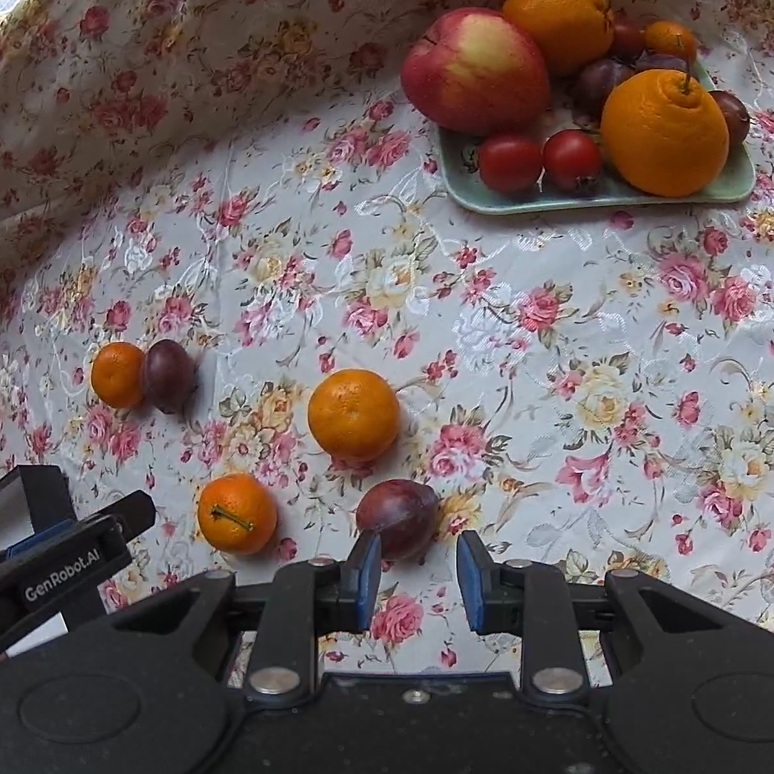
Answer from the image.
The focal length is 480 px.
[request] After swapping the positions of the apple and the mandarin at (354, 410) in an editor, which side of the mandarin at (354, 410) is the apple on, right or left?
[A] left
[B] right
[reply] [A]
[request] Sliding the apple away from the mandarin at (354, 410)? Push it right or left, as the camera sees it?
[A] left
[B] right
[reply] [B]
